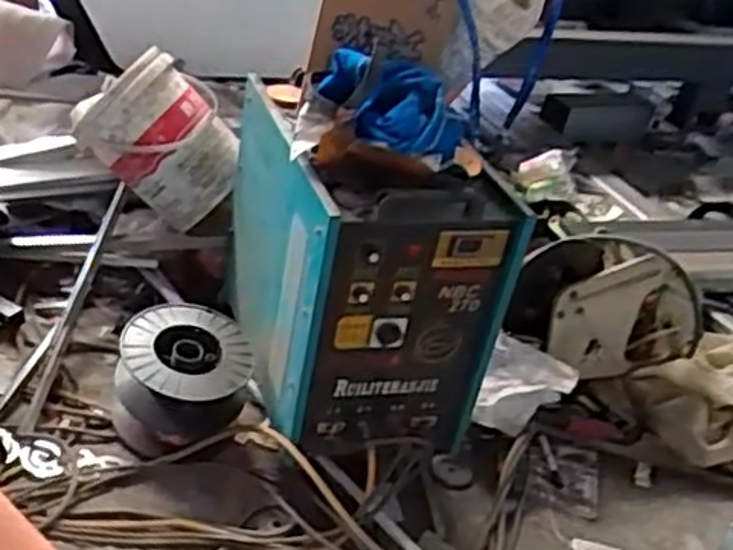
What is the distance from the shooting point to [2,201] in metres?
1.980

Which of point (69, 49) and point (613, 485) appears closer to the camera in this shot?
point (613, 485)

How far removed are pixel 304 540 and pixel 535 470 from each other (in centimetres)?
52.2

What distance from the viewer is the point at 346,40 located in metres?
1.535

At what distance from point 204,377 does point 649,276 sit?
0.947 metres

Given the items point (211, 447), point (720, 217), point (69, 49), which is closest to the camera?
point (211, 447)

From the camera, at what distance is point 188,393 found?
1.583 m

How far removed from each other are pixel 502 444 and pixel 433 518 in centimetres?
27.0

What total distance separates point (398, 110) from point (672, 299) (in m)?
1.045

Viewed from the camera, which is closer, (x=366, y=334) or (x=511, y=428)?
(x=366, y=334)

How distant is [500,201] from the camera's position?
149.4cm

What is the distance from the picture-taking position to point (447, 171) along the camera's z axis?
1.437 metres

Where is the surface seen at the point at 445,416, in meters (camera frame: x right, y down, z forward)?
(0.142, 0.262, 1.694)

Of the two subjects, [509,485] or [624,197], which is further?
[624,197]

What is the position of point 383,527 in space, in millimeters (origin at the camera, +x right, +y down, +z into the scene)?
(27, 454, 1631)

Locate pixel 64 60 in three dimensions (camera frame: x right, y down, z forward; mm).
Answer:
(-832, -597, 2377)

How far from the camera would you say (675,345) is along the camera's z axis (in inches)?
84.72

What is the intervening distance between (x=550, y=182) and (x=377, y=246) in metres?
1.450

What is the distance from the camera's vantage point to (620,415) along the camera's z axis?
6.607 ft

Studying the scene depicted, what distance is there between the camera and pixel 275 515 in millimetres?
1614

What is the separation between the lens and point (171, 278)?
2.063 m

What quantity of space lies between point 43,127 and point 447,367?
1.204 meters

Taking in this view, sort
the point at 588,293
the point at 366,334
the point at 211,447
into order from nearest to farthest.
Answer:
1. the point at 366,334
2. the point at 211,447
3. the point at 588,293
